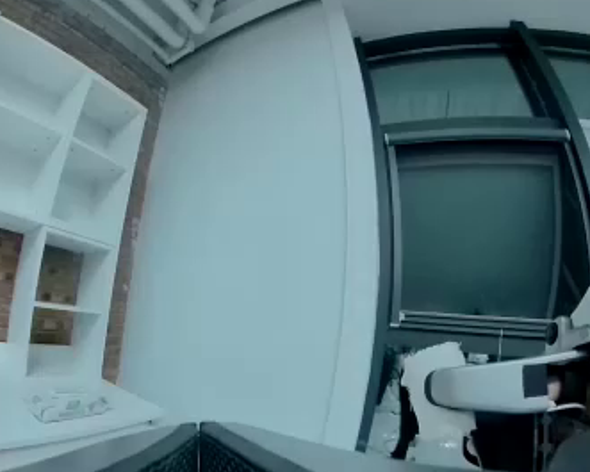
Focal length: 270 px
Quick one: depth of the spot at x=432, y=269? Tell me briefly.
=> 112.8 centimetres.
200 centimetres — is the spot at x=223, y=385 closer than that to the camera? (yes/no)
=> Yes
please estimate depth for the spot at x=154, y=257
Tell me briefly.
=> 116.8 centimetres or so.
